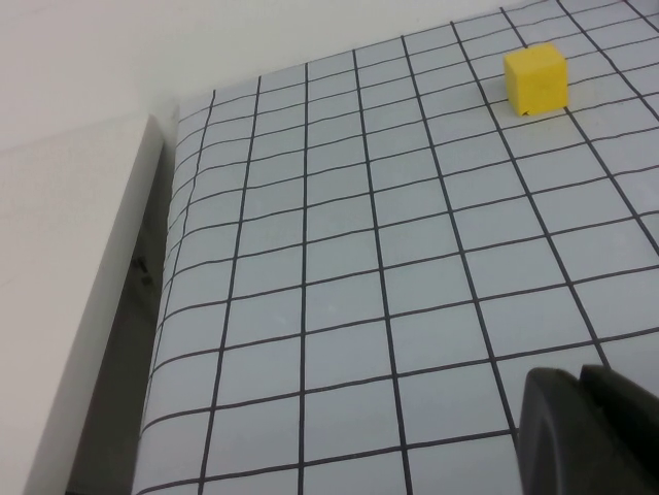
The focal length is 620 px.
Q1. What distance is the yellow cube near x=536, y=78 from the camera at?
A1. 44.0 centimetres

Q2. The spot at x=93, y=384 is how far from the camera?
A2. 41.5 centimetres

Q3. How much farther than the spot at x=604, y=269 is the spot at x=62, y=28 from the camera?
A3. 27.6 centimetres

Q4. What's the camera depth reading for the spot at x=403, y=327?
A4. 33.7 centimetres

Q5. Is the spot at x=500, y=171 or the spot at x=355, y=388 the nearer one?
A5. the spot at x=355, y=388

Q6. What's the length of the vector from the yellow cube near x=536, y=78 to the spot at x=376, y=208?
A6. 14.7 centimetres

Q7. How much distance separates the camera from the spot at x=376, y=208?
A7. 42.2 centimetres

